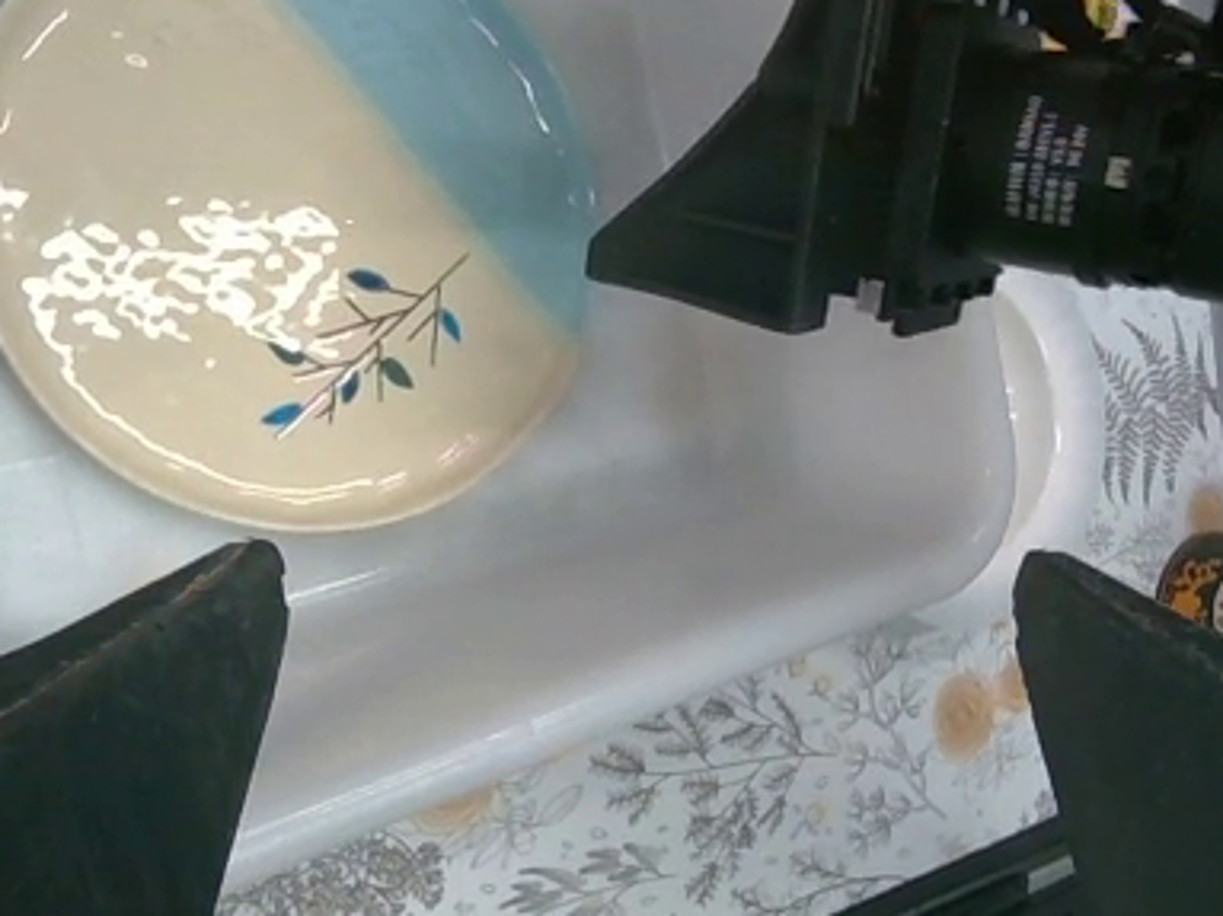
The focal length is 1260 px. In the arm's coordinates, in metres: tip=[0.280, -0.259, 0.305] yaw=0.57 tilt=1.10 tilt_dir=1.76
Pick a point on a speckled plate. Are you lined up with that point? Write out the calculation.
Speckled plate: at (276, 177)
Going straight down, the gripper lands at: (104, 555)
Gap right in the picture ≈ 0.042 m
Gap up in the picture ≈ 0.120 m
Picture right, in the arm's axes = (cos(yaw), sin(yaw)) = (cos(0.57), sin(0.57)) = (0.842, 0.540)
Picture up, in the arm's axes = (-sin(yaw), cos(yaw)) = (-0.540, 0.842)
Move = gap right × picture right + gap up × picture up = 0.042 × (0.842, 0.540) + 0.120 × (-0.540, 0.842) = (-0.029, 0.124) m
Goal = tip + move = (0.280, -0.259) + (-0.029, 0.124) = (0.251, -0.135) m
Length of the move = √((-0.029)² + 0.124²) = 0.127 m
Lined up (within 0.02 m)? 0.127 ≥ 0.02, so no
